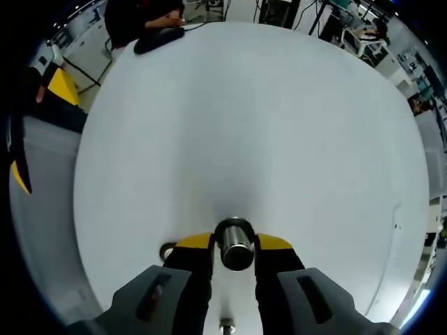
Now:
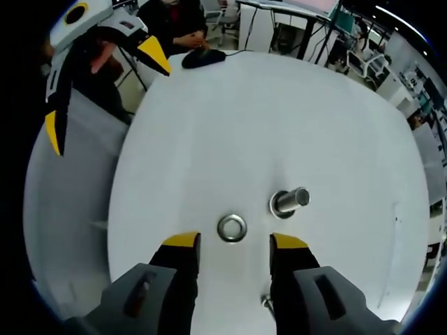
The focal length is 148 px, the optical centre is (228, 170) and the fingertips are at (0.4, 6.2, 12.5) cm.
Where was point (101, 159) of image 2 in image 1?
[62, 168]
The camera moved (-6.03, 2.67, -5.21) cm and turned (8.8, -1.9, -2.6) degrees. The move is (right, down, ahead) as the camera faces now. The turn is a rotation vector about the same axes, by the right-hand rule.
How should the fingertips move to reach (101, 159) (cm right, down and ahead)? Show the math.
Match in image 1: (62, 168)
Lens distortion: too large to triangulate
Estimated depth: about 18.5 cm
Right of the camera: about -21.9 cm
Down from the camera: about -1.9 cm
Offset = (right, down, depth) - fingertips = (-21.9, -1.9, 18.5) - (0.4, 6.2, 12.5) = (-22.3, -8.1, 6.0) cm
Would the fingertips close on that exact spot? no
